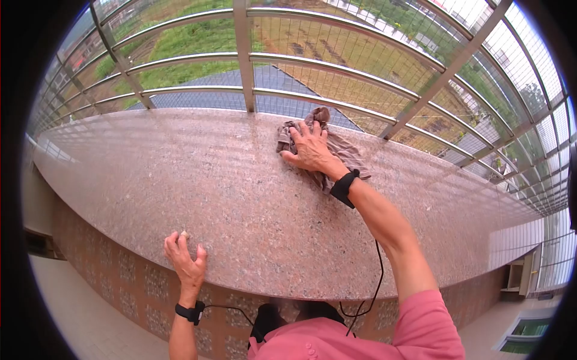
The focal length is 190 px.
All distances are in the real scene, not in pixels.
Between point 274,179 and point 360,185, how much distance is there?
0.670 feet

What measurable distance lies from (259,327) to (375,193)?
106.2 cm

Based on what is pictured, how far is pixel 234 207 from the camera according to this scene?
16.09 inches

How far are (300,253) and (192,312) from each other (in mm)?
299

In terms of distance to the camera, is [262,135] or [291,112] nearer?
[262,135]

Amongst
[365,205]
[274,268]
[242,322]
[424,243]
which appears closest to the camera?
[365,205]

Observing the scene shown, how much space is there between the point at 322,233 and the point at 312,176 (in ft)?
0.46

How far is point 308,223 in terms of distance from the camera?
1.388ft

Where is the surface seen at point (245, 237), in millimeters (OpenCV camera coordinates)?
(-129, 113, 394)

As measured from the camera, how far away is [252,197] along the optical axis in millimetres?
423

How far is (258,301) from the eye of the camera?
3.469 ft

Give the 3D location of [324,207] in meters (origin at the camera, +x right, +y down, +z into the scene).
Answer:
(0.053, 0.048, 0.438)

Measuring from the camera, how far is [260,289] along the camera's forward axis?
36.7cm

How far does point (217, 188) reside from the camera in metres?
0.42

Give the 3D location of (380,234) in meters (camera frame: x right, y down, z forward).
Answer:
(0.138, 0.082, 0.298)

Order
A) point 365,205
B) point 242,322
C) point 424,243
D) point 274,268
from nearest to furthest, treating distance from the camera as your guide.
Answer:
point 365,205 < point 274,268 < point 424,243 < point 242,322

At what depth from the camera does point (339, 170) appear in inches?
14.64

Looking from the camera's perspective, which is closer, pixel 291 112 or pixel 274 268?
pixel 274 268

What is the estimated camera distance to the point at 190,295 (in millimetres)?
298

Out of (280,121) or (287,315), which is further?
(287,315)

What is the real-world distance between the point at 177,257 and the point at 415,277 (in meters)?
0.45

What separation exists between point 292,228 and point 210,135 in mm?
332

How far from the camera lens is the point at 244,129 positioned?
0.47 meters
